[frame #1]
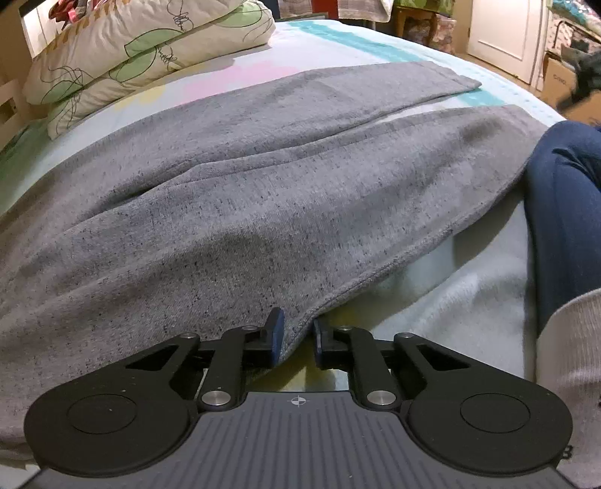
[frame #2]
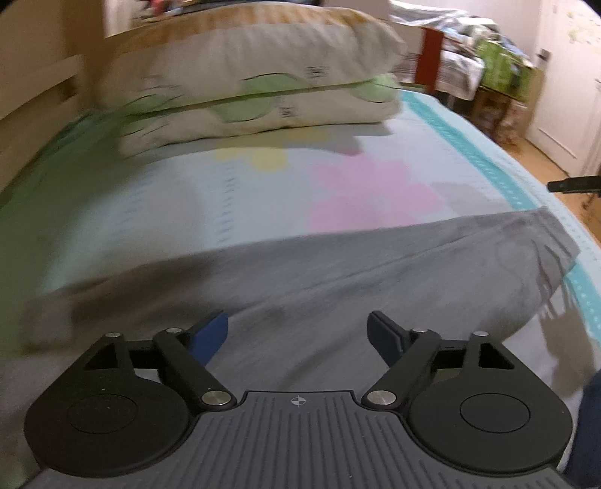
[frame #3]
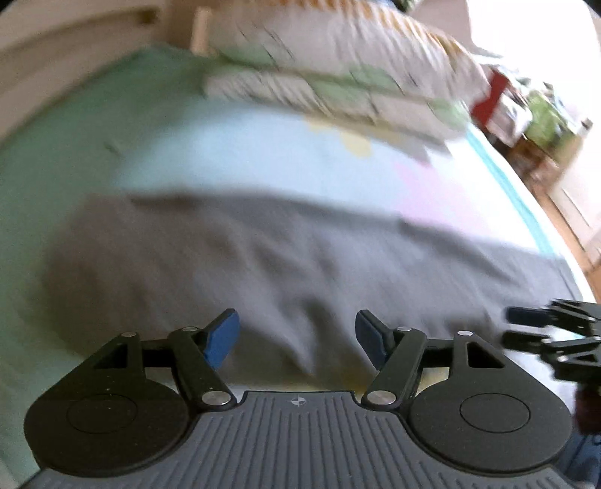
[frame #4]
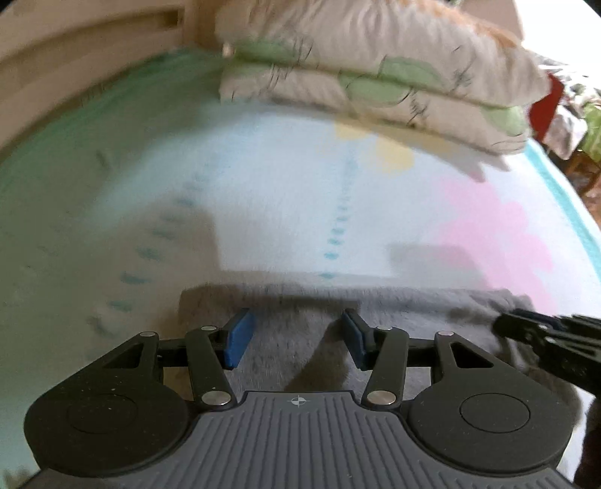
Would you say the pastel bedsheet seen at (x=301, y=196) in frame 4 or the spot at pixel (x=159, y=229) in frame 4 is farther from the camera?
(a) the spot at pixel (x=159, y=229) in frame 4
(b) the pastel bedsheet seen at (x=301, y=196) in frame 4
b
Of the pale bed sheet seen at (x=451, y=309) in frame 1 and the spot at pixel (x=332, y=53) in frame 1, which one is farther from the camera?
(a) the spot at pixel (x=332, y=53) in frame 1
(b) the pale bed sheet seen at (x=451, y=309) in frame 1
a
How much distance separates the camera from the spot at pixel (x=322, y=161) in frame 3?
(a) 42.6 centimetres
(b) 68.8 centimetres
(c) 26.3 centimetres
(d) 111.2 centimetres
a
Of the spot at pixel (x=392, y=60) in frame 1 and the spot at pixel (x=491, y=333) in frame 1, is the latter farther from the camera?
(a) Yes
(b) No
b
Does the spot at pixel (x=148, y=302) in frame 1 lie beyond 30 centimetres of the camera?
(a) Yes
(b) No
b
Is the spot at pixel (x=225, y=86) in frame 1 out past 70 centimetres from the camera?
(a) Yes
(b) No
b
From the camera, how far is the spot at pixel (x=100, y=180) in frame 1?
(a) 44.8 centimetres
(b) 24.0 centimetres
b
